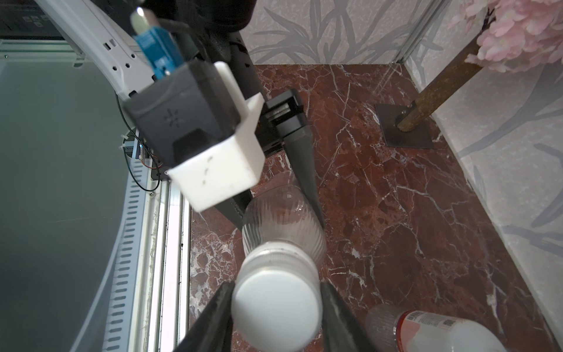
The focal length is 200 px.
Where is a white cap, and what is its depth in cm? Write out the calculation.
Pixel: (276, 309)
Opposite edges: (232, 296), (320, 296)
Size in the image = 320 - 232 = 88 px
Real size ≈ 3.7 cm
Distance = focal length * real size / size in the image = 200 * 3.7 / 88 = 8.4 cm
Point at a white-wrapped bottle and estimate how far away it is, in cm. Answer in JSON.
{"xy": [401, 330], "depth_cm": 28.1}
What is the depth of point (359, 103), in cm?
59.3
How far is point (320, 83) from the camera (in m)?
0.609
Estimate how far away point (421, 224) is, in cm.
46.2
